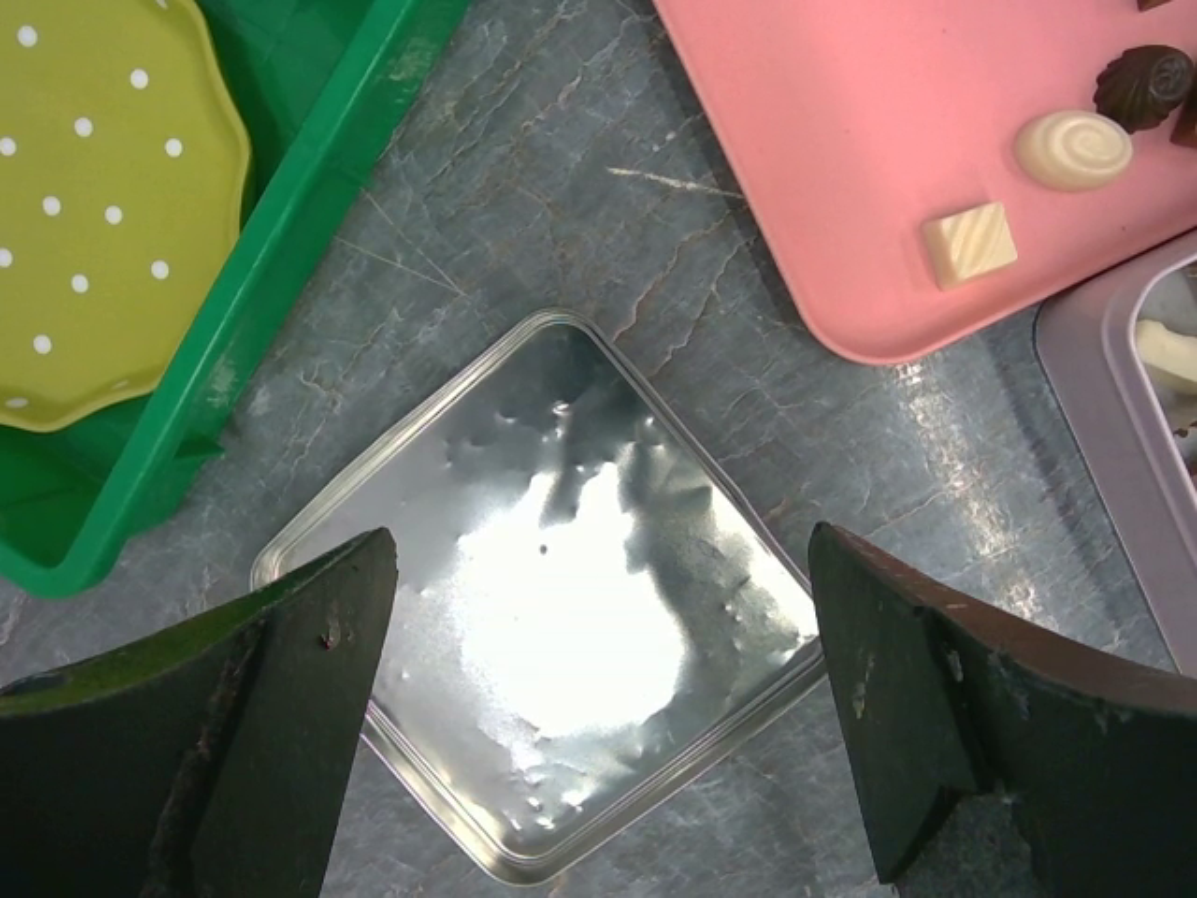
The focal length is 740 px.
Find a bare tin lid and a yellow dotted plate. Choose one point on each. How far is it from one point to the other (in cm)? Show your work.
Bare tin lid: at (562, 788), depth ≈ 31.5 cm
Yellow dotted plate: at (92, 206), depth ≈ 29.0 cm
Difference across the image ≈ 30.6 cm
Depth difference = 31.5 - 29.0 = 2.5 cm
Total distance = √(difference across the image² + depth difference²) = √(30.6² + 2.5²) = 30.7 cm
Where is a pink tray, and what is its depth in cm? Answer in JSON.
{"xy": [842, 171], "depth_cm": 27.6}
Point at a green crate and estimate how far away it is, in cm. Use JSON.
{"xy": [281, 298], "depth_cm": 27.8}
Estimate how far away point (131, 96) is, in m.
0.28
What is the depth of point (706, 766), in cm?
31.0
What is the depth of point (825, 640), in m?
0.14
